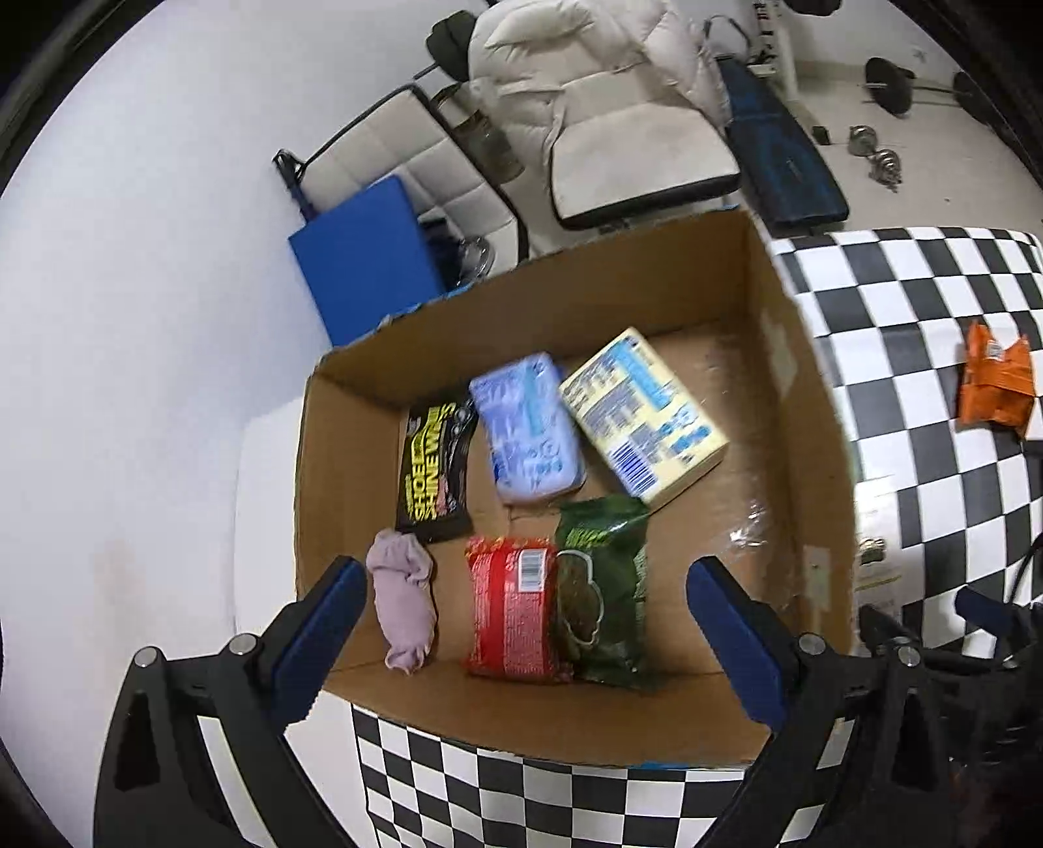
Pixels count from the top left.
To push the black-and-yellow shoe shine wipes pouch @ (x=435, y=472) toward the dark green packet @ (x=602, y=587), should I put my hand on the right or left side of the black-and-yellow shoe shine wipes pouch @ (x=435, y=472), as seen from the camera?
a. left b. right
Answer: a
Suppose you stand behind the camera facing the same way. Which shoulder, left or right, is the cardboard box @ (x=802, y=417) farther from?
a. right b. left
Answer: b
